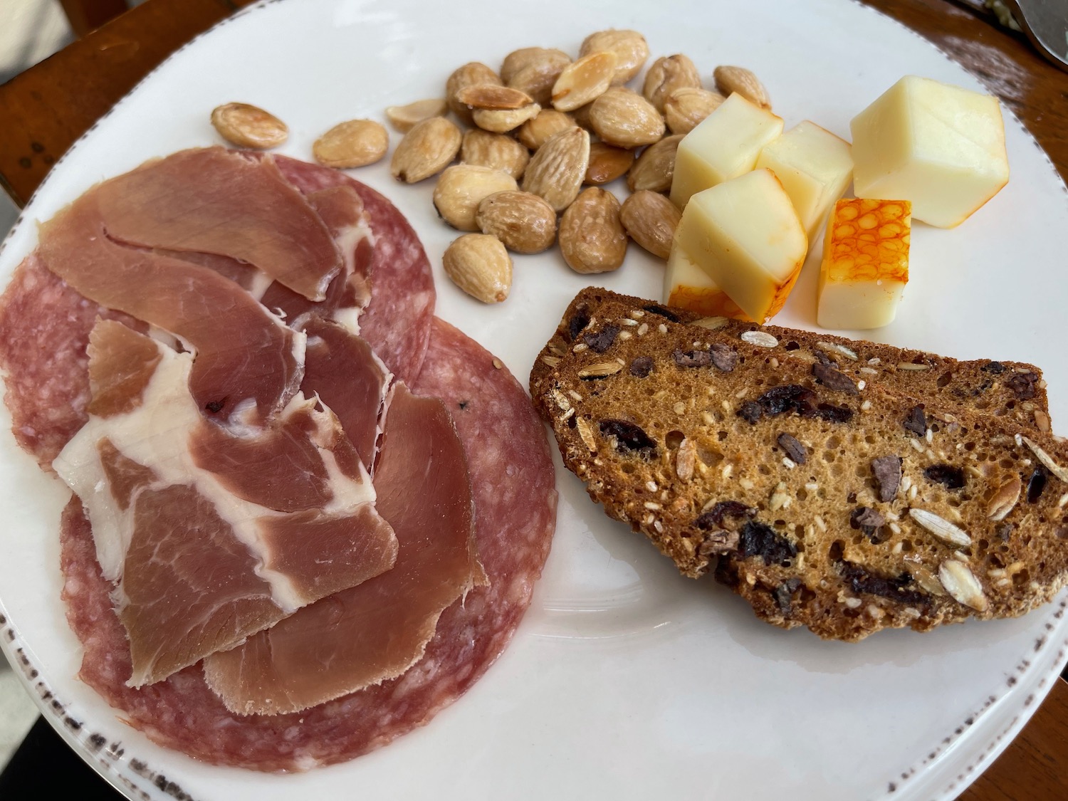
1. Could you estimate how far the cheese cube located at (930, 149) is from the camera (millimeters)? No need to be exact.
233 millimeters
2. Could you estimate how far the roasted almond located at (593, 233) is from the camera (millimeters)? No need to be exact.
245 millimeters
3. Could you estimate how far the prosciutto slice located at (213, 508) is from the camera (millimeters)? No need to be exact.
204 millimeters
4. Could you estimate how far the point at (503, 599) is from the camera (millimeters)? No need to be exact.
212 millimeters
